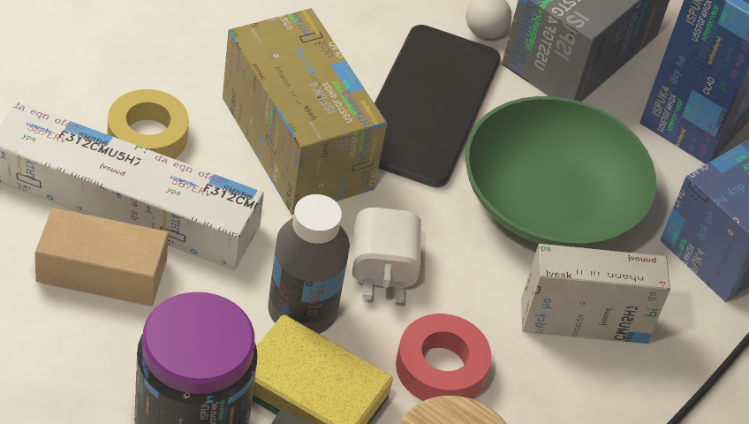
Given the sponge near (316,377) and the phone near (432,102), return the one farther from the camera.

the phone

From the camera's point of view, is the box near (101,256) more than 200 centimeters away? Reply YES or NO.

NO

camera to the bottle near (310,264) distance pls

110.6 centimeters

